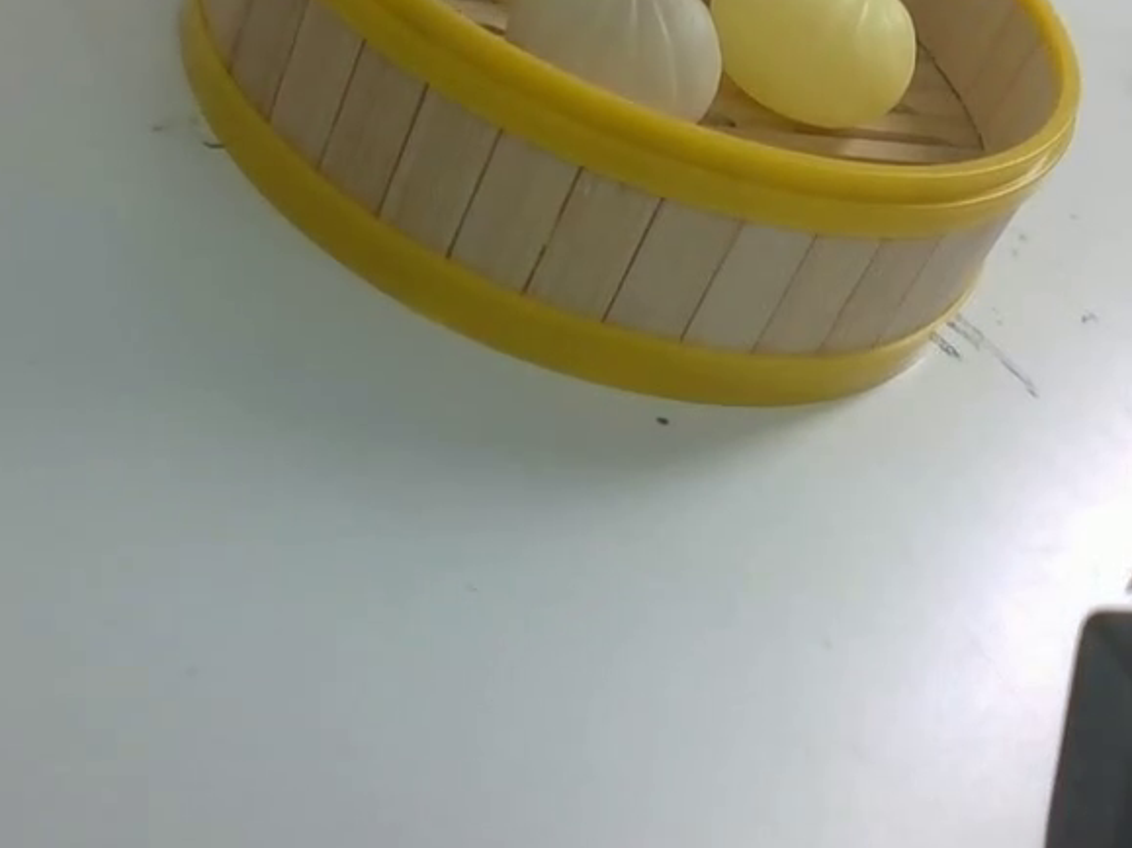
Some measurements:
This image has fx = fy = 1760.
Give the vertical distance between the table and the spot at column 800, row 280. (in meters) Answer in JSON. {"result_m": 0.037}
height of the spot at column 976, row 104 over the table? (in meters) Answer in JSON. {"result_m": 0.035}
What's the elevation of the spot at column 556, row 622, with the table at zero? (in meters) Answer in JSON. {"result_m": 0.000}
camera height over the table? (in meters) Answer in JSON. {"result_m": 0.237}
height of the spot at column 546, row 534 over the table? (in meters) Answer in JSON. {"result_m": 0.000}
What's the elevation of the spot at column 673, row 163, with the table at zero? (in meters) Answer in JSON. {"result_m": 0.059}
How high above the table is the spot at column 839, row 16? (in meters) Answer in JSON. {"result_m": 0.058}
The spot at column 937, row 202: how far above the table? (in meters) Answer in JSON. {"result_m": 0.059}
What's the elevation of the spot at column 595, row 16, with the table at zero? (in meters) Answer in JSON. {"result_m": 0.058}
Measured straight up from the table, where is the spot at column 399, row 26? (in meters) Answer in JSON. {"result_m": 0.059}
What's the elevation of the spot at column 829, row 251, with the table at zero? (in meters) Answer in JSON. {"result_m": 0.046}
